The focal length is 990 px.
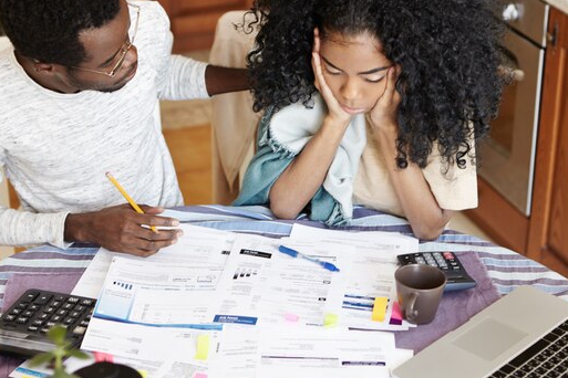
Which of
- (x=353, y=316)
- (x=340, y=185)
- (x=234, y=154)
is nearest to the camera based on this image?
(x=353, y=316)

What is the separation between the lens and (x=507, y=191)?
285 centimetres

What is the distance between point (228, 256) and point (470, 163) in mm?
462

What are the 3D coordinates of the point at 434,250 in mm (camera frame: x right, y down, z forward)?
(258, 105, 1688)

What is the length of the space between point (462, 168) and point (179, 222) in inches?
20.1

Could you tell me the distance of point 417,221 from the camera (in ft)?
5.66

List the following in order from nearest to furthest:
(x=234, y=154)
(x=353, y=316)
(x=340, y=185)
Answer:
(x=353, y=316)
(x=340, y=185)
(x=234, y=154)

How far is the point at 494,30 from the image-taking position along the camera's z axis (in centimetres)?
173

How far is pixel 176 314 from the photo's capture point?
4.98 feet

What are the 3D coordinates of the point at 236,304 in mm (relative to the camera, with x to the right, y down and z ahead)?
(-74, 180, 1537)

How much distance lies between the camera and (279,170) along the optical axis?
1.84m

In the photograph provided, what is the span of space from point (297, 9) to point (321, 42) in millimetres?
90

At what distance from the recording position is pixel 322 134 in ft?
5.88

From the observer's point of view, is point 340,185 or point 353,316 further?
point 340,185

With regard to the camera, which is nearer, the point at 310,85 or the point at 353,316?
the point at 353,316

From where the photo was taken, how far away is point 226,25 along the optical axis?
2.19 metres

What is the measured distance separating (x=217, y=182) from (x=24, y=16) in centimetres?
96

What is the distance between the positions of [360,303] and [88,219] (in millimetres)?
493

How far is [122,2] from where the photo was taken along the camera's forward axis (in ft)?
5.53

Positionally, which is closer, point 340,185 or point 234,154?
point 340,185

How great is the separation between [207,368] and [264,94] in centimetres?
61

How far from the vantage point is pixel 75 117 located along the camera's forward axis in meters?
1.82

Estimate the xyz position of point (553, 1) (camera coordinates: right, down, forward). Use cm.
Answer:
(67, -47, 246)
